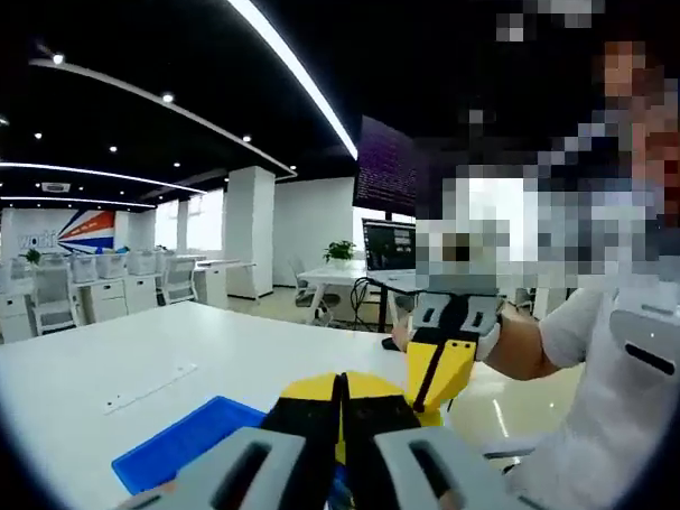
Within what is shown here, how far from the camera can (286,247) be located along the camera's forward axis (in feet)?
16.005

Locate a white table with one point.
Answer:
(142,358)

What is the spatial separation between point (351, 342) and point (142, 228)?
291.62 inches

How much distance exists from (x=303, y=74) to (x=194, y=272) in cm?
249.6

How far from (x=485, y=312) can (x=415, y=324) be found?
0.199 ft

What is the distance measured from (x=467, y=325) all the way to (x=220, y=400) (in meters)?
0.346

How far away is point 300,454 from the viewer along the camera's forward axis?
44mm

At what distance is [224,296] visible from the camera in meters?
3.087

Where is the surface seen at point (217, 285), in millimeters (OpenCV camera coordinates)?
(-1657, 403, 2892)

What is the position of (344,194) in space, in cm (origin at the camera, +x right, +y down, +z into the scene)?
(9.0, -121.4, 465.0)

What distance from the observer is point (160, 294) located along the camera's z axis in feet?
6.537

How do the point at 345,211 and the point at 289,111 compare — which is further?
the point at 345,211

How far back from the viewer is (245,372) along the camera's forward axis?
19.09 inches

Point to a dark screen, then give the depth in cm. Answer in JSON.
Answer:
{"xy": [387, 166], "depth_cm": 86.4}

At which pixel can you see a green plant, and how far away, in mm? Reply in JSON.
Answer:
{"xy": [340, 251], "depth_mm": 2830}

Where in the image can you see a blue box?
[182, 441]

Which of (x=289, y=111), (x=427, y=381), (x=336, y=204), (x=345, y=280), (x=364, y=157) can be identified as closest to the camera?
(x=427, y=381)

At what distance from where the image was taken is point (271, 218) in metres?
4.506

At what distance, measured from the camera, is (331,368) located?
1.785ft

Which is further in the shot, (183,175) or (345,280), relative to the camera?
(183,175)

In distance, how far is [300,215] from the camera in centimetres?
485.4
